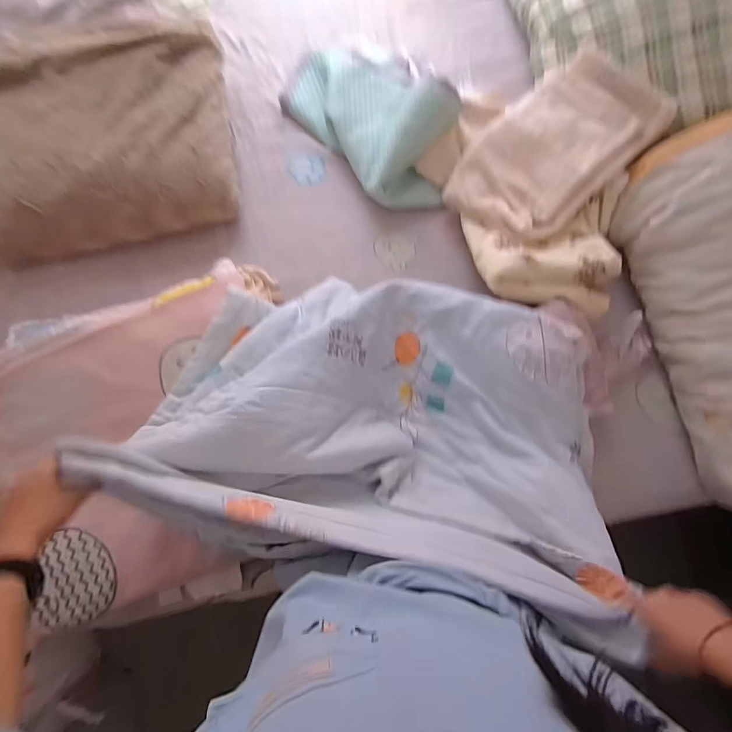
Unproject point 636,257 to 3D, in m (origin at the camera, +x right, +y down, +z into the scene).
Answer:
(0.616, -0.247, 0.951)

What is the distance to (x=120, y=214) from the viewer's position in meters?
0.956

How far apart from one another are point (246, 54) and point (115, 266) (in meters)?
0.690

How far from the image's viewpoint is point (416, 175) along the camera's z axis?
1.046 m

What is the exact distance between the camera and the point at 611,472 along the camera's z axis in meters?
0.986

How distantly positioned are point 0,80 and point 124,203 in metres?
0.405

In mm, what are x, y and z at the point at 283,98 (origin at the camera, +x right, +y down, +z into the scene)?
(-217, -703, 1101)

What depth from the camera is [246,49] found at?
3.805ft

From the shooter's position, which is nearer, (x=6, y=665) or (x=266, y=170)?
(x=6, y=665)

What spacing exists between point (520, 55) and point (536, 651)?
54.66 inches

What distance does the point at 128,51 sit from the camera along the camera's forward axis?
3.165 feet

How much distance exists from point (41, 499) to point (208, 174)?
0.746 m

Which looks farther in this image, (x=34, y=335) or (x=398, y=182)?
(x=398, y=182)

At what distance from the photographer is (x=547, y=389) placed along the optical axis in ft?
2.550

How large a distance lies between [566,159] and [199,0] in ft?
3.744

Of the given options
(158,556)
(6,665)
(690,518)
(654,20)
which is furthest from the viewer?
(690,518)

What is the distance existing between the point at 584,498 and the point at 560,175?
2.230 ft

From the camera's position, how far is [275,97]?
1134 millimetres

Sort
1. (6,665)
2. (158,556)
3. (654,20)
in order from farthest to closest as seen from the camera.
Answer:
(654,20) > (158,556) > (6,665)

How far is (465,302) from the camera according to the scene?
0.836 meters

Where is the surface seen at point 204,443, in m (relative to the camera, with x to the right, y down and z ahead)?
(-0.232, 0.112, 0.603)

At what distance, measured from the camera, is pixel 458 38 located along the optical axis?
117.7 cm

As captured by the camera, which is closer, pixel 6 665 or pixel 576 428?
pixel 6 665
